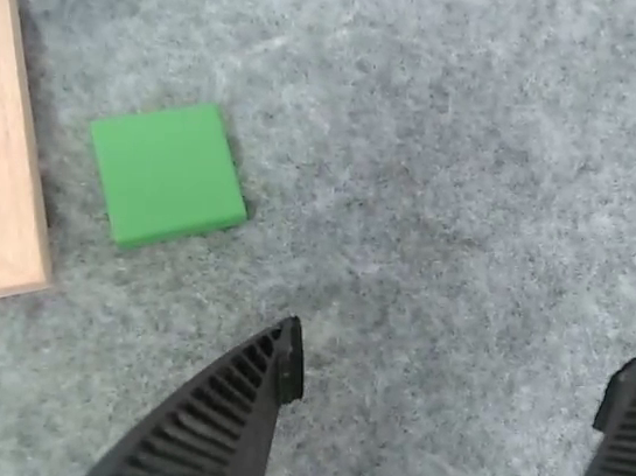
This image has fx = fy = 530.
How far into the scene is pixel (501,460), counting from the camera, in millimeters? About 157 mm.
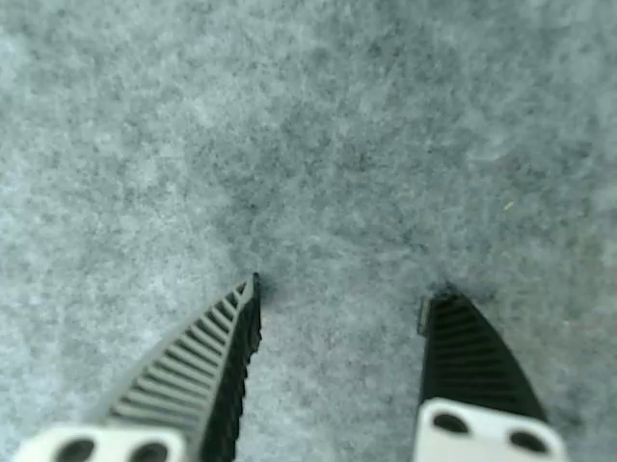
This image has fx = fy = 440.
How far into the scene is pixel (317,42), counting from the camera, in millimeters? About 99 mm.
